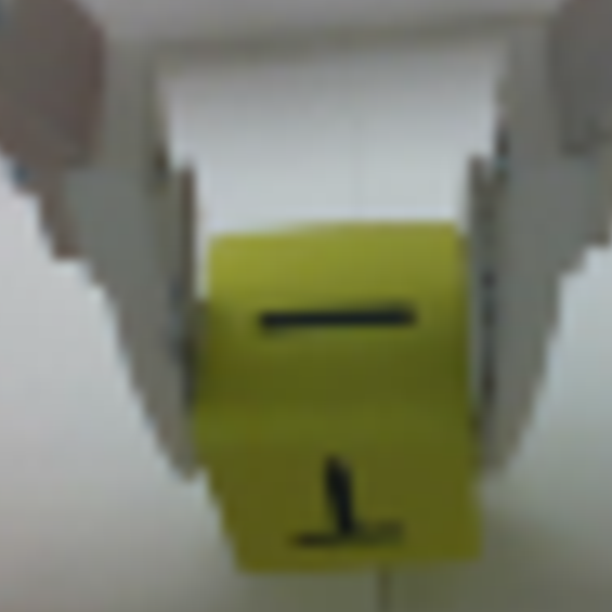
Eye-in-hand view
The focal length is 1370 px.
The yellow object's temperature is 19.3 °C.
Question: Checking: how far is the yellow block at pixel (358, 423) from my camera right now in mm?
Answer: Approximately 172 mm

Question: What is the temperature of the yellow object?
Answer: 19.3 °C

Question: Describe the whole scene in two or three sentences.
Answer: A yellow object with black markings sits between two grey gripper fingers, one on each side. The background is pale and plain, and the image is quite blurry.

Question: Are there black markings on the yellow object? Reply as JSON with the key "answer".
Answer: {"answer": "yes"}

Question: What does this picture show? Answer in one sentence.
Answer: It shows a blurry close-up of a yellow object with dark marks on it, between the two grey fingers of a gripper.

